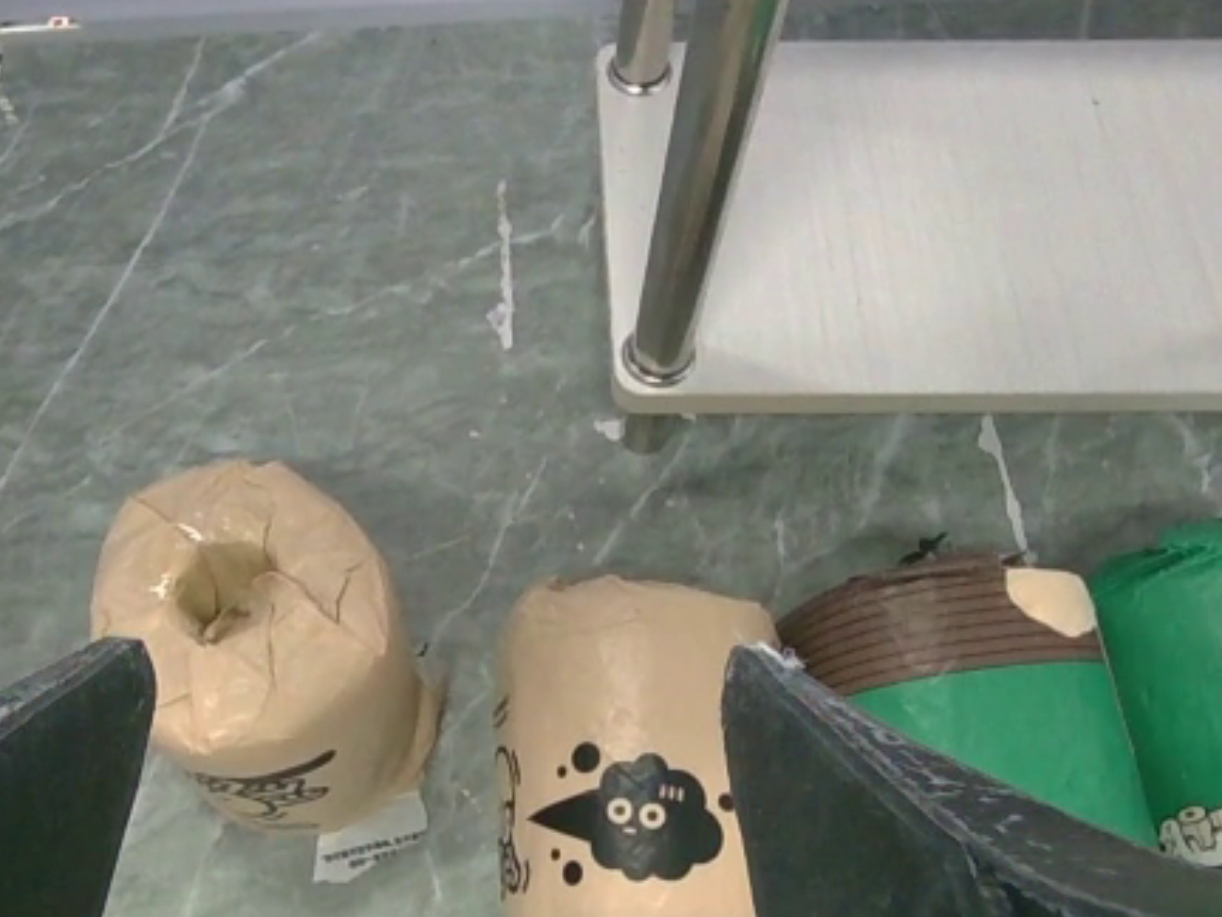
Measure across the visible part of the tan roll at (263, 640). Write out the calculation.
Physical size ≈ 14.7 cm
Edge pixels: (169, 479), (364, 814)
Size in the image = sqrt((364 - 169)^2 + (814 - 479)^2) = 388 px
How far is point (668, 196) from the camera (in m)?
0.368
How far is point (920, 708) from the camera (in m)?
0.364
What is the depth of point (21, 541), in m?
0.502
